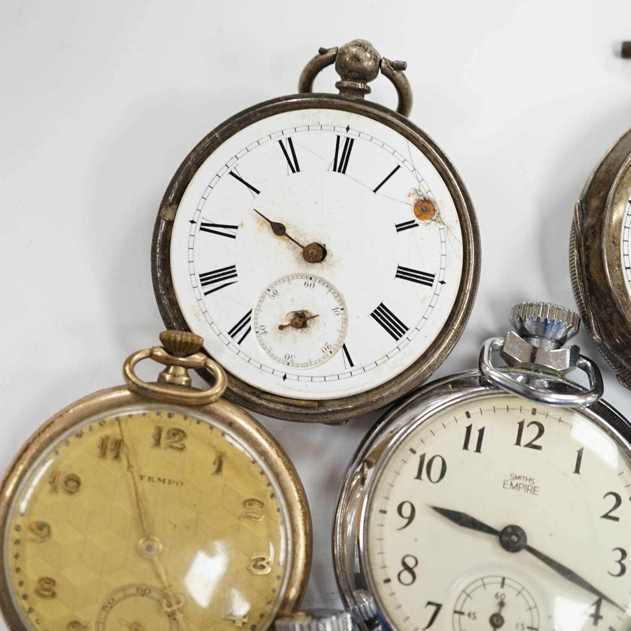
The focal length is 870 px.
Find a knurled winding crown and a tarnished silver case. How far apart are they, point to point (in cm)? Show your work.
Knurled winding crown: at (544, 320), depth ≈ 12.6 cm
Tarnished silver case: at (423, 360), depth ≈ 12.6 cm
Offset in the image plane ≈ 1.9 cm
Depth offset = 12.6 - 12.6 = 0.0 cm
Total distance = sqrt(offset in the image plane^2 + depth offset^2) = sqrt(1.9^2 + 0.0^2) = 1.9 cm
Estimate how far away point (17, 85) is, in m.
0.140
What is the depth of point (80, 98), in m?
0.140
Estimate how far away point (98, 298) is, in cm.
13.6
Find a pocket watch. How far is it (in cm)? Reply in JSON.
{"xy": [319, 247], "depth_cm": 12.7}
